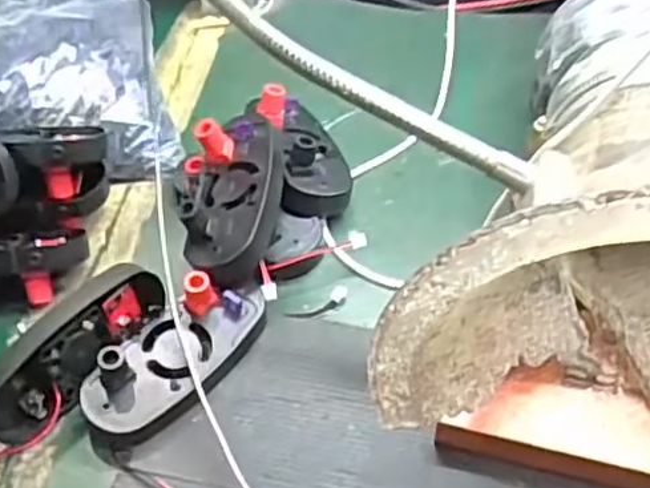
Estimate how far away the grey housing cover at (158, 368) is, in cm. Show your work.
Opposite edges: (91, 438), (259, 291)
True size ≈ 11.9 cm
Size in pixels = √((259 - 91)² + (438 - 291)²) = 223 px
Focal length ≈ 790 px
Depth = focal length · true size / size in pixels = 790 · 11.9 / 223 = 42.2 cm
